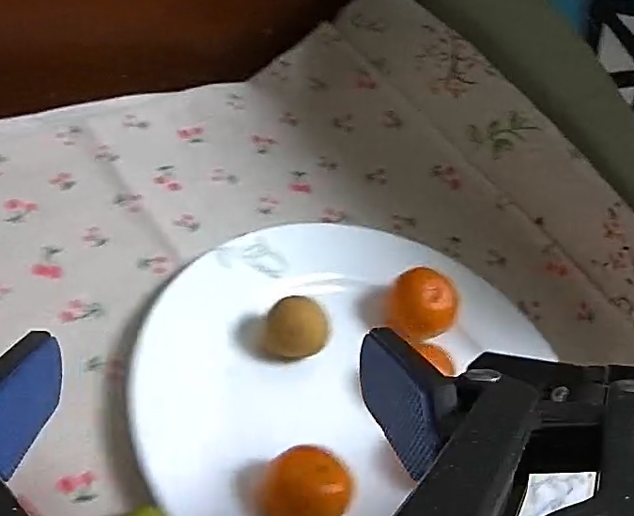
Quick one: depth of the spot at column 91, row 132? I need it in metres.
The estimated depth of the spot at column 91, row 132 from the camera is 0.366 m.
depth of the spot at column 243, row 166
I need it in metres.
The z-distance from the camera to the spot at column 243, row 166 is 0.393 m.
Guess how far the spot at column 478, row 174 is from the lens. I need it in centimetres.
In camera coordinates, the spot at column 478, row 174 has a depth of 38.8 cm.
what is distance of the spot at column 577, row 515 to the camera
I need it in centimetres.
The distance from the camera to the spot at column 577, row 515 is 6.9 cm.
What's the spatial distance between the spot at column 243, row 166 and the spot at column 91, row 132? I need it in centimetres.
The distance separating the spot at column 243, row 166 and the spot at column 91, row 132 is roughly 8.8 cm.
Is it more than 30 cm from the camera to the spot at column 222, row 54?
yes
